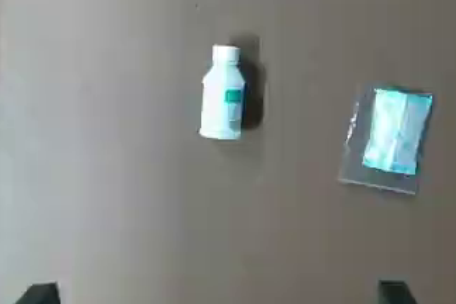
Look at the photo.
claw alignment to the small white disinfectant = Left by 27 mm, then up by 18 mm.
forward reach from the jaw tips to the small white disinfectant = 435 mm.
